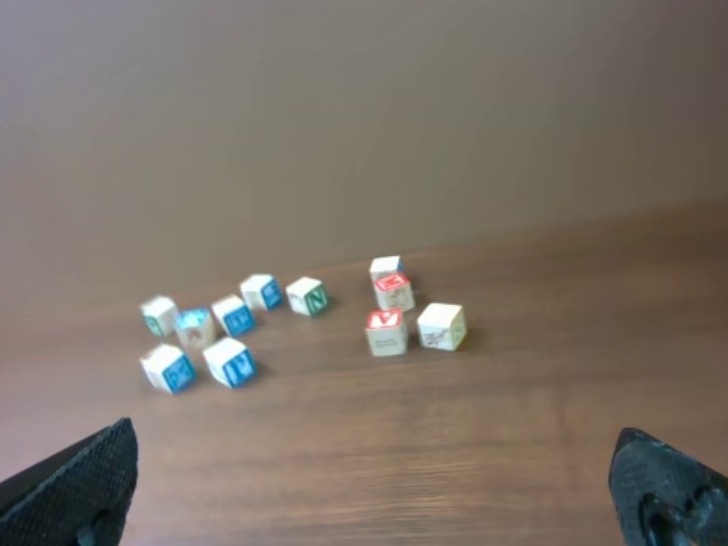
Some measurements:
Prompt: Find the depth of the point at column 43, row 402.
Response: about 51.0 cm

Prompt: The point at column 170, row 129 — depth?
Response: about 58.8 cm

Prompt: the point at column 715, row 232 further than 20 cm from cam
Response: yes

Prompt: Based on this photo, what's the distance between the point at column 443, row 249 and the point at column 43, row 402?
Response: about 47.1 cm

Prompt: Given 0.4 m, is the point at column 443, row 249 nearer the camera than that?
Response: no

